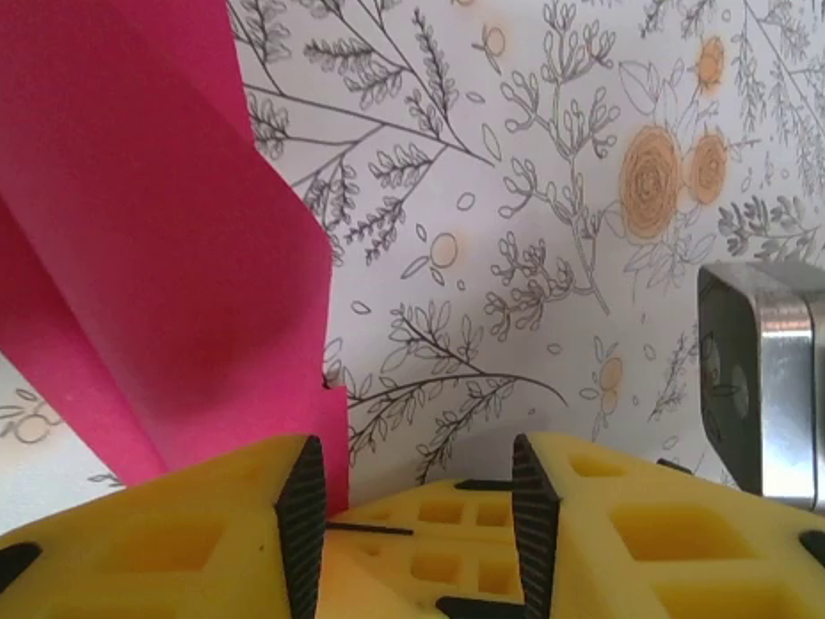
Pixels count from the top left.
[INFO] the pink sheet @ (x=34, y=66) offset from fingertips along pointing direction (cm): 2.9
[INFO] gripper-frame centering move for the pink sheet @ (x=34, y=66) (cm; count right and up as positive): (-5.6, 4.7)
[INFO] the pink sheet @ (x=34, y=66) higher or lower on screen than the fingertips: higher
